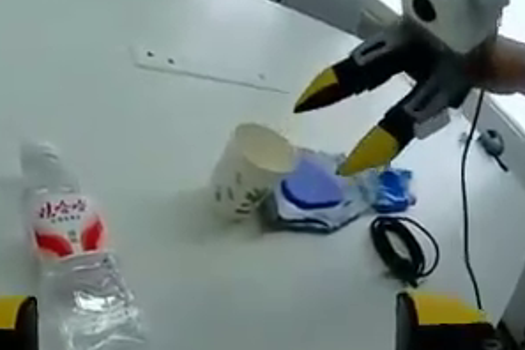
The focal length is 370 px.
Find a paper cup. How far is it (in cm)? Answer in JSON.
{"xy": [260, 156], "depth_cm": 33.2}
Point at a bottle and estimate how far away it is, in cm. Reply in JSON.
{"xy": [87, 297], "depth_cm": 20.2}
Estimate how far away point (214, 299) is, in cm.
28.8
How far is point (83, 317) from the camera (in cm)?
19.8
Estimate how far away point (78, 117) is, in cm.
37.7
